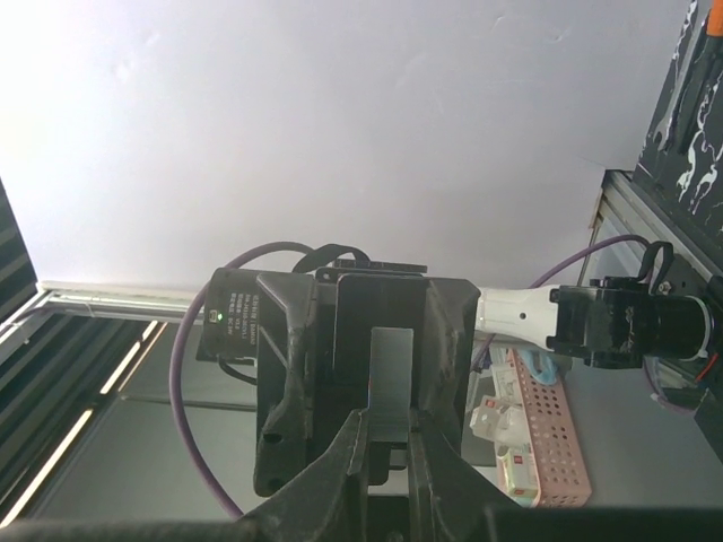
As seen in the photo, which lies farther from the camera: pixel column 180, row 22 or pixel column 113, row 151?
pixel column 113, row 151

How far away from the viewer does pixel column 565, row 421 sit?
71.0 centimeters

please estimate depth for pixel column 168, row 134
74.1 centimeters

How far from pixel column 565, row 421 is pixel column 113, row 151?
79.5 centimeters

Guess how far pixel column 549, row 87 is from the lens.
64.5 centimeters

